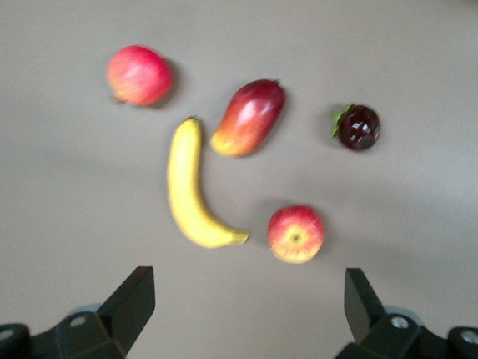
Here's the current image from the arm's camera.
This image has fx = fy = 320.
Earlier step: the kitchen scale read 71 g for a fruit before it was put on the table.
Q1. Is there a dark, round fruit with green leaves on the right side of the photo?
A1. Yes, there is a dark, round fruit with green leaves on the right.

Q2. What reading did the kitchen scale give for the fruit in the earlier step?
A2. The kitchen scale read 71 g.

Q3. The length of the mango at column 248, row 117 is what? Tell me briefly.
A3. That's around 11.5 centimetres.

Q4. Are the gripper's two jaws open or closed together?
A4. The gripper's jaws are open.

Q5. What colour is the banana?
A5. Bright yellow

